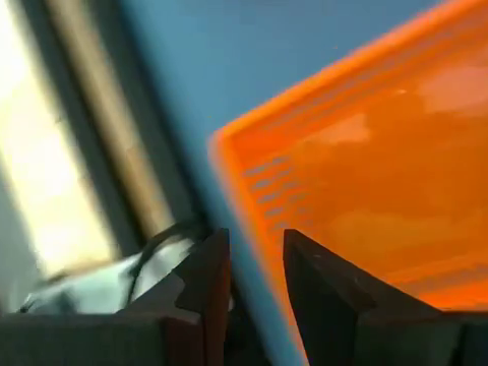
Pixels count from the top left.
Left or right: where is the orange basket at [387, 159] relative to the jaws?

right

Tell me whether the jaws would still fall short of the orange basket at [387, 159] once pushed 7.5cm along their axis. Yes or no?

No.

